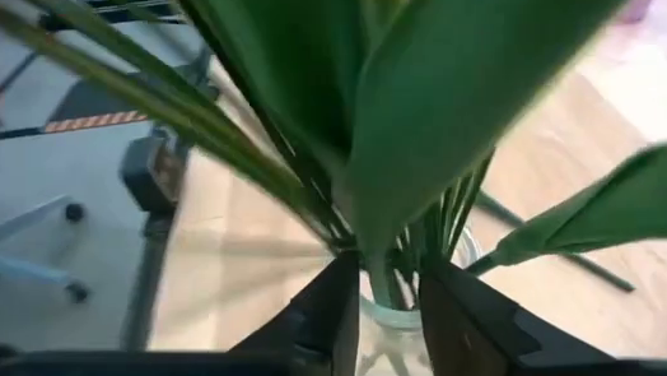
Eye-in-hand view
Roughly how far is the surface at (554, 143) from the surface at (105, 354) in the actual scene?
That's roughly 40.4 cm.
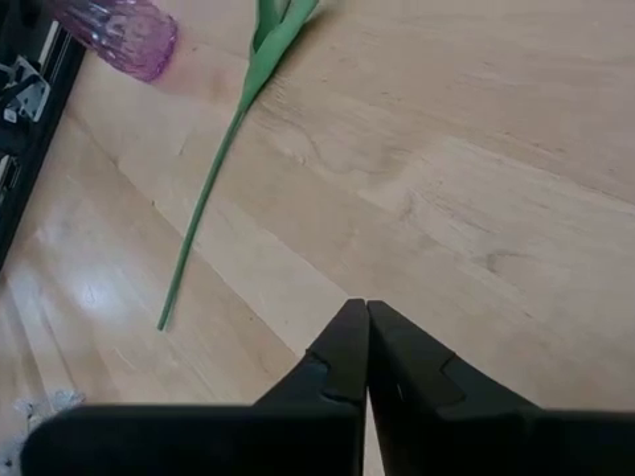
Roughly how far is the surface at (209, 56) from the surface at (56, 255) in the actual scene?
That's roughly 30.1 cm.
